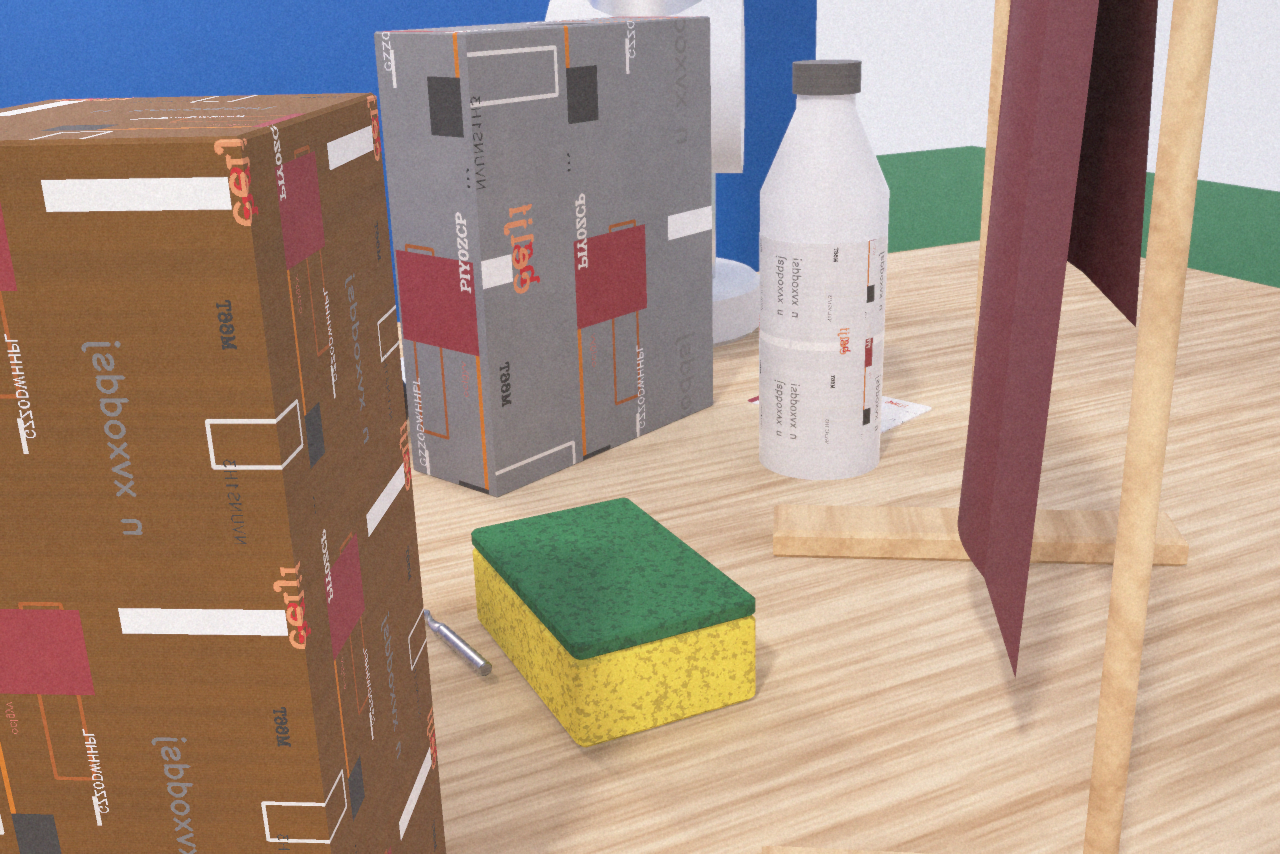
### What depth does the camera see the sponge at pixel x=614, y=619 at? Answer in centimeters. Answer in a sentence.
It's 39.3 cm away.

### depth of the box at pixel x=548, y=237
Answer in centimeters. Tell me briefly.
Estimated at 57.7 cm.

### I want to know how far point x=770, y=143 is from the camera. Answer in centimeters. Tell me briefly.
140.2 cm or so.

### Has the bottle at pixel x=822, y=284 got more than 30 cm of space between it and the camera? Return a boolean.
True

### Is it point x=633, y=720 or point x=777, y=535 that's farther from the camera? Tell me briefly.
Point x=777, y=535, by depth.

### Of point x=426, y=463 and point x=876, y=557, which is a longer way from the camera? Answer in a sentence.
Point x=426, y=463 is further away.

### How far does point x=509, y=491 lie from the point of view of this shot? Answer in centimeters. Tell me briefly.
58.9 cm, roughly.

